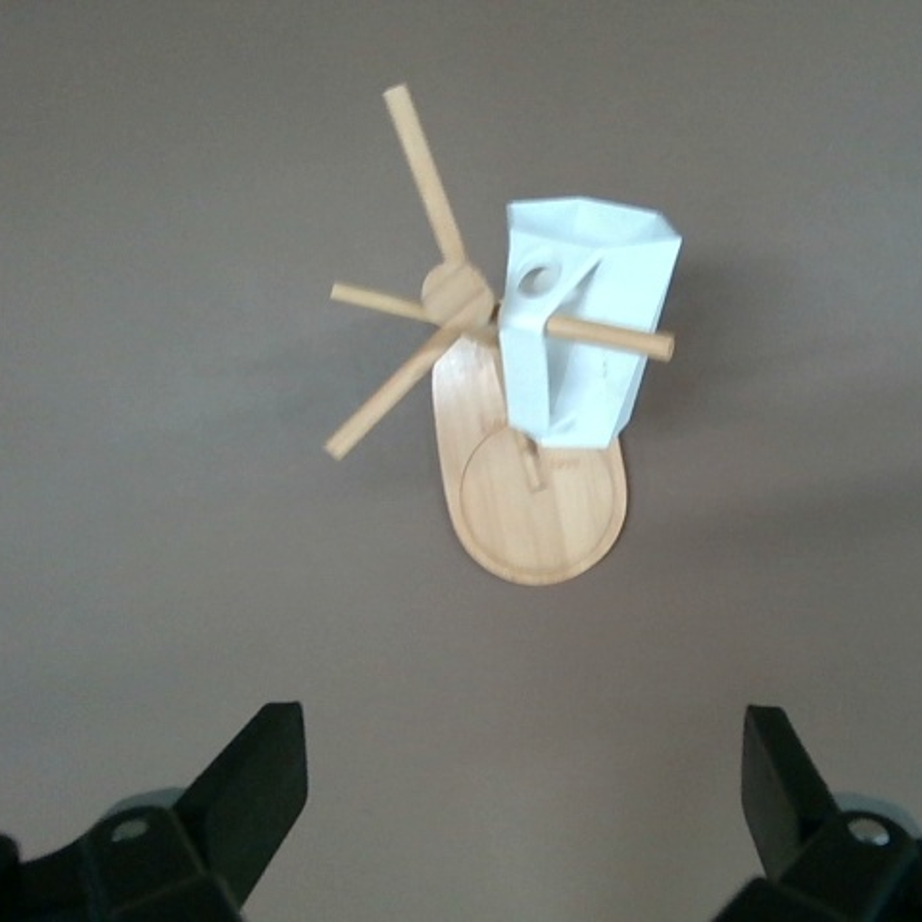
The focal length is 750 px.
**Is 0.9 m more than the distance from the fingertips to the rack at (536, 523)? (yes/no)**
yes

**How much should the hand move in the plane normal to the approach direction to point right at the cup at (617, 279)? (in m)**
0.03 m to the right; 0.13 m up

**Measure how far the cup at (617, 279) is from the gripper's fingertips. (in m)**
0.21 m

